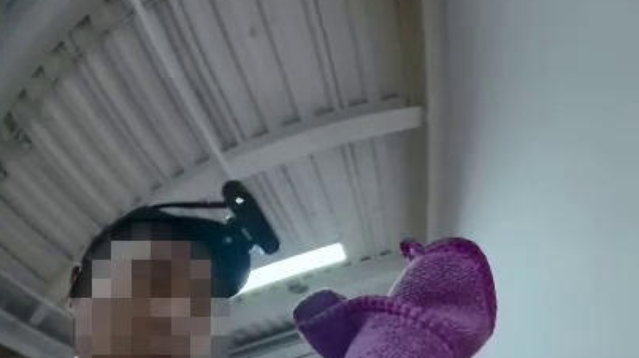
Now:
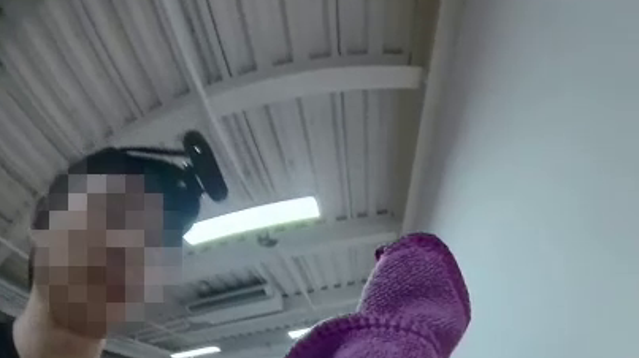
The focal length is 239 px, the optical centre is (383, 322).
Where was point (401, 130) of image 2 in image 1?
[412, 167]
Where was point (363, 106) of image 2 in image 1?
[372, 153]
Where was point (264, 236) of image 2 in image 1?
[294, 284]
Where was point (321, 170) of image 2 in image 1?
[341, 217]
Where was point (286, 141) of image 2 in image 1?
[305, 193]
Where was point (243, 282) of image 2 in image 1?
[278, 328]
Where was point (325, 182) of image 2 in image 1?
[347, 228]
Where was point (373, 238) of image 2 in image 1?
[399, 274]
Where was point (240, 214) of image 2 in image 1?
[271, 266]
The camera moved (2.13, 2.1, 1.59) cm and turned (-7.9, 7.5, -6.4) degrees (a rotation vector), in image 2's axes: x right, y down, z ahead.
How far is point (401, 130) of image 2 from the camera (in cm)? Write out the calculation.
In image 1: (412, 167)
Lens distortion: too large to triangulate
Estimated depth ≈ 160.8 cm
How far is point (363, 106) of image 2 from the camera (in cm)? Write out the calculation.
In image 1: (372, 153)
Lens distortion: too large to triangulate
Estimated depth ≈ 139.6 cm
